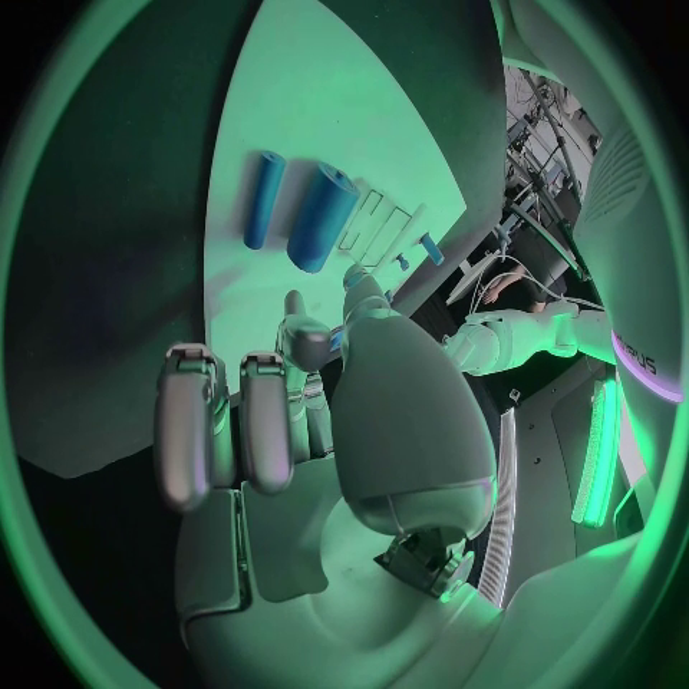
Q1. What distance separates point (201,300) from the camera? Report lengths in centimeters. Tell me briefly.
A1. From where the picture was taken, point (201,300) is about 13.5 cm away.

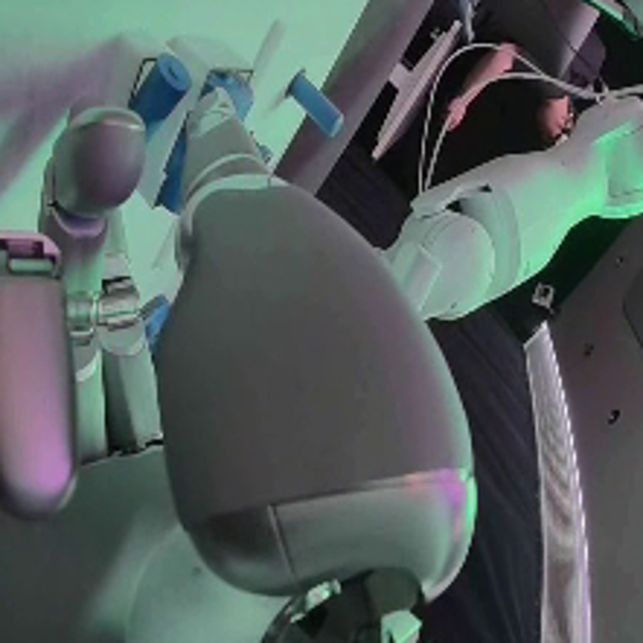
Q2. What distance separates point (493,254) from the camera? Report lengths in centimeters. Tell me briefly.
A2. From where the picture was taken, point (493,254) is about 41.0 cm away.

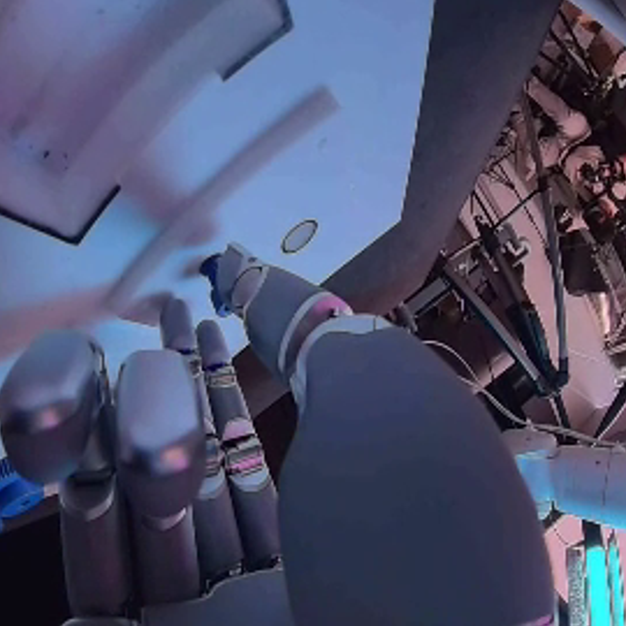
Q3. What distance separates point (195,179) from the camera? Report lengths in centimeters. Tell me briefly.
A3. From where the picture was taken, point (195,179) is about 10.3 cm away.

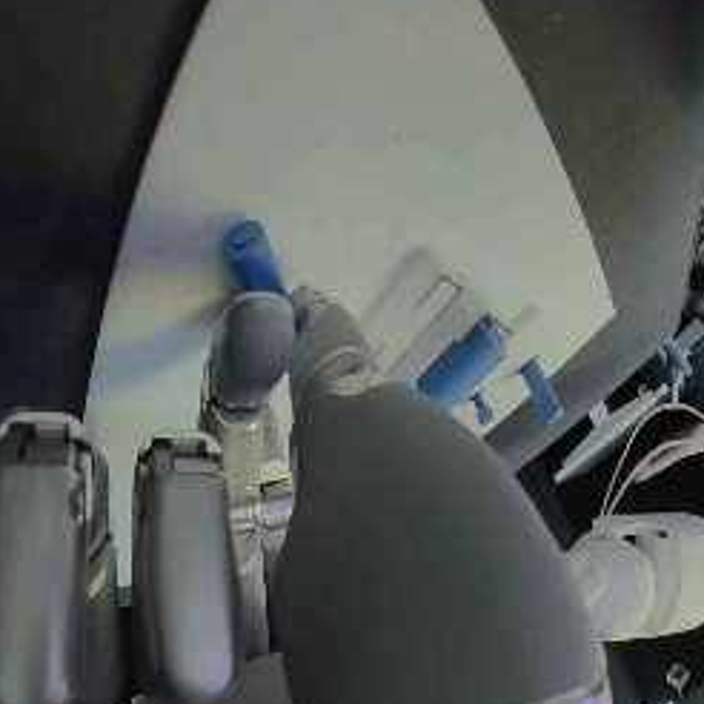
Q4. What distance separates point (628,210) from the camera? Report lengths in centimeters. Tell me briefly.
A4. From where the picture was taken, point (628,210) is about 21.7 cm away.

